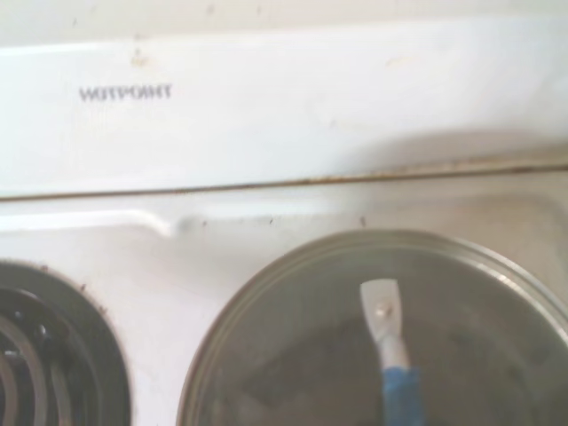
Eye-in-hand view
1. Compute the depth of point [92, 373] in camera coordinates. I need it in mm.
313
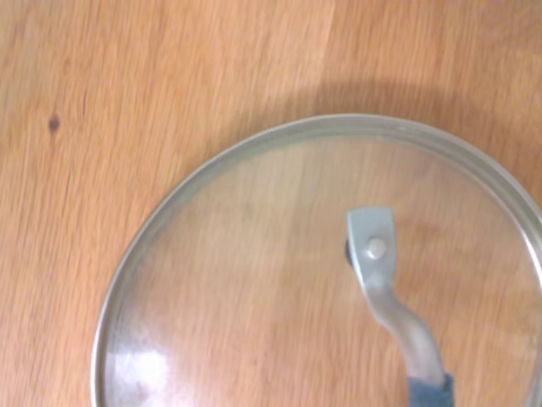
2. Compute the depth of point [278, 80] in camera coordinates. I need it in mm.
164
